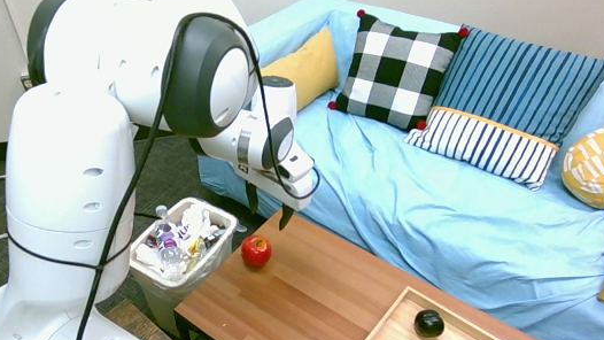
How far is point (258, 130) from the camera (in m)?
0.776
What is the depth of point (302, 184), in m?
0.909
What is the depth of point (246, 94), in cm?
58.9
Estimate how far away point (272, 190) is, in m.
0.975
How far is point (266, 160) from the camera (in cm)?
79.2
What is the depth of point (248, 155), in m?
0.793
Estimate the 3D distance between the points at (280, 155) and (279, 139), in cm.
3.9
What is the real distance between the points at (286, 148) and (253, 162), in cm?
7.3
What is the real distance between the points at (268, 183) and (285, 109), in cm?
19.6
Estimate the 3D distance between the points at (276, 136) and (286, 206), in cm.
23.2
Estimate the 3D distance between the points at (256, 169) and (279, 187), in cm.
7.0
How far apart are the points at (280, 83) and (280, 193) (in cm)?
23.7
